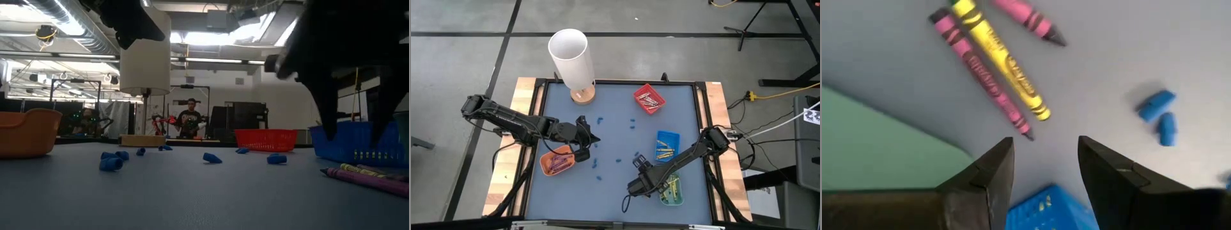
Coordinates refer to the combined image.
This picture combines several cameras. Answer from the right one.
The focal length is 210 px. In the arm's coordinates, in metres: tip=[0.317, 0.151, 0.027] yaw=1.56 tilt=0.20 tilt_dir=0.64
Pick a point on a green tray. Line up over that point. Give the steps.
Green tray: pixel (866, 146)
Spot straight below the gripper: (1036, 118)
Error right in the image ≈ -0.107 m
Error up in the image ≈ -0.011 m
Image right, in the arm's axes = (cos(yaw), sin(yaw)) = (cos(1.56), sin(1.56)) = (0.011, 1.000)
Image up, in the arm's axes = (-sin(yaw), cos(yaw)) = (-1.000, 0.011)
Move = error right × image right + error up × image up = -0.107 × (0.011, 1.000) + (-0.011) × (-1.000, 0.011) = (0.010, -0.107) m
Target = tip + move = (0.317, 0.151) + (0.010, -0.107) = (0.327, 0.044) m
Length of the move = √(0.010² + (-0.107)²) = 0.107 m
Lined up already (within 0.02 m)? 0.107 ≥ 0.02, so no
